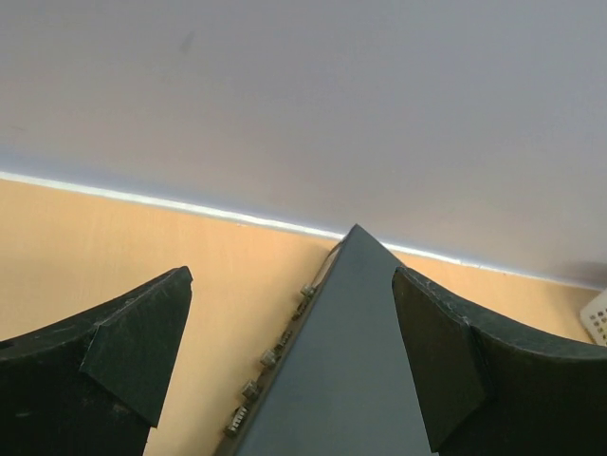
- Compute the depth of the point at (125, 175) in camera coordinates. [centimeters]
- 26.4 centimeters from the camera.
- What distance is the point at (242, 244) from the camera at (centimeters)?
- It's 30.4 centimeters away.
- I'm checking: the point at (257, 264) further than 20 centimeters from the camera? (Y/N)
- Y
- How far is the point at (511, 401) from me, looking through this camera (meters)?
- Looks like 0.065 meters.
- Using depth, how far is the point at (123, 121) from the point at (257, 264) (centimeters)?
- ~14.0 centimeters
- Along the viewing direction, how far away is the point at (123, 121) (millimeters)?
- Close to 229 millimeters.
